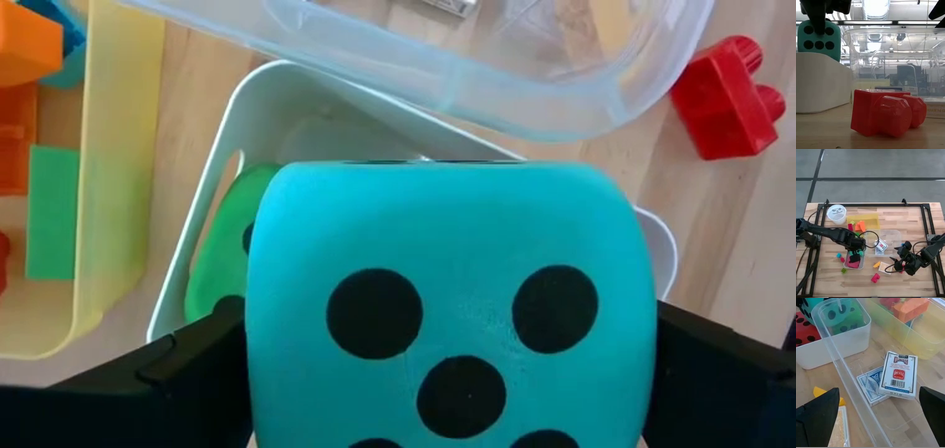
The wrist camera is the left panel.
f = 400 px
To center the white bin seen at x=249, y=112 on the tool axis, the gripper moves 7.1 cm to the left and 4.4 cm up.
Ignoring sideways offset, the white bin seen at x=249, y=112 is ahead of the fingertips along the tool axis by 6.9 cm.
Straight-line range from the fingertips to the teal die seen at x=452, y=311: 3.8 cm.
